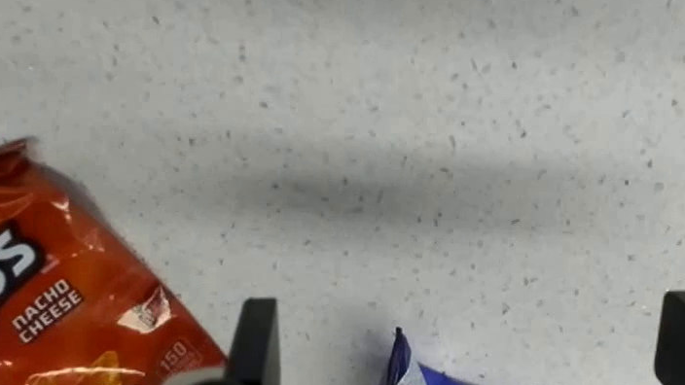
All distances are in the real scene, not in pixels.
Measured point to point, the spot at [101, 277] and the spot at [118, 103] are 65mm apart.
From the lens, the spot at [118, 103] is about 244mm away.
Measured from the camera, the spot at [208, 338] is 297mm away.
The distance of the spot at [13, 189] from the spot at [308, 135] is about 102mm.
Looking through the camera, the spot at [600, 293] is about 275mm away.
